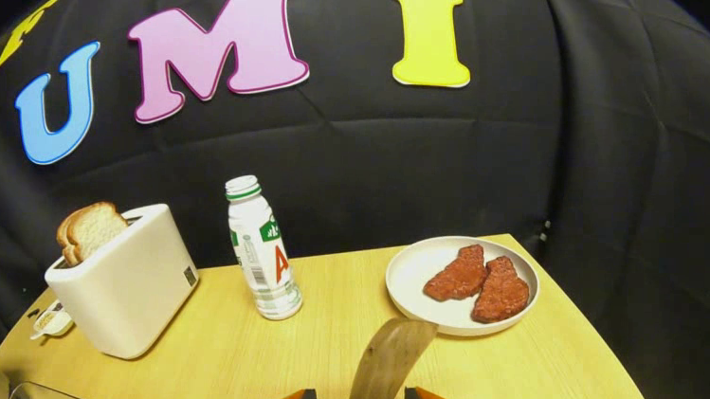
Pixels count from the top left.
Question: is pixel (422, 204) closer than 200 cm to the camera
(Y/N)
Answer: Y

Question: Estimate the distance that separates pixel (595, 319) and pixel (462, 383). (Unit: cm)
Answer: 65.3 cm

Question: what depth is pixel (250, 303) at
(Unit: cm)
Answer: 41.0 cm

Question: quick q: pixel (595, 319) under 100 cm from the cam? (Y/N)
Answer: Y

Question: Along the viewing direction, how far away is pixel (462, 383) in cm?
Answer: 22.9 cm

Question: What distance separates pixel (129, 238) from pixel (422, 204) in cm?
Answer: 54.6 cm

Question: How far does the camera sit from pixel (448, 244) in cm?
Answer: 45.6 cm

Question: pixel (129, 238) further than 20 cm from cam
(Y/N)
Answer: Y

